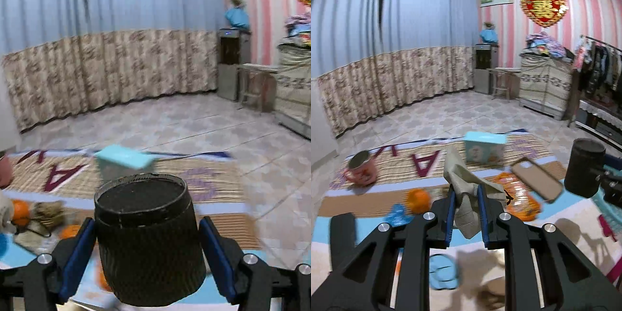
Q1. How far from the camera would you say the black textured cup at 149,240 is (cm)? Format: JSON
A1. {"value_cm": 9}

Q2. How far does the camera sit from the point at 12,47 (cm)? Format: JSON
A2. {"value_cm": 157}

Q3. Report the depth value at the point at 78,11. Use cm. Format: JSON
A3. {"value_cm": 171}

